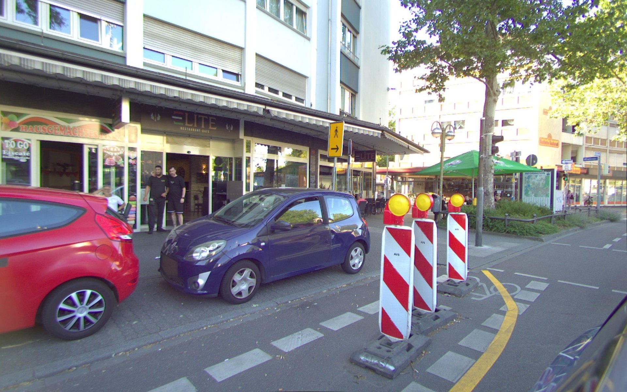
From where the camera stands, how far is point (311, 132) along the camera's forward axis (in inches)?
529

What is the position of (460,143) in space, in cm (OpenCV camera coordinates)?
(1486, -461, 3192)

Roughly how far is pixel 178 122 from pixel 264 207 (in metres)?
5.94

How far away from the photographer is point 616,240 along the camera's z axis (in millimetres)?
9469

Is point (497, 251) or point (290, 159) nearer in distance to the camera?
point (497, 251)

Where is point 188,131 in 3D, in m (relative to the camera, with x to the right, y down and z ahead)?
(-3.62, -1.77, 9.74)

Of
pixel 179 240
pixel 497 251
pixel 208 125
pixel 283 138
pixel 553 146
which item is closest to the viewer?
pixel 179 240

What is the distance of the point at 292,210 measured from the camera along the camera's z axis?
6.01 meters

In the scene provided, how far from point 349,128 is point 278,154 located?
282 centimetres

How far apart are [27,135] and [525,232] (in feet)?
44.9

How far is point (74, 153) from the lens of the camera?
1286 cm

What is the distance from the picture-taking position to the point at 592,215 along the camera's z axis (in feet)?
46.5

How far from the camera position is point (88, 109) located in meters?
7.94

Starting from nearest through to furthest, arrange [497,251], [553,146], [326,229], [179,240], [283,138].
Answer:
[179,240] → [326,229] → [497,251] → [283,138] → [553,146]

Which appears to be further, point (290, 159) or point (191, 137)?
point (290, 159)

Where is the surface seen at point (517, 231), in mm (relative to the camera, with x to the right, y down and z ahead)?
(6708, 1201, 10451)

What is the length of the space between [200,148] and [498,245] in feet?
30.2

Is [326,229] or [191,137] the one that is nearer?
[326,229]

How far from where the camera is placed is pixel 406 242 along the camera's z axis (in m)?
8.81

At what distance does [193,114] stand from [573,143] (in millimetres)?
39640

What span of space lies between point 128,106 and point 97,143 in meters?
1.61

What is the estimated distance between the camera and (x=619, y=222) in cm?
1452

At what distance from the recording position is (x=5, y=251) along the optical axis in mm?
2781
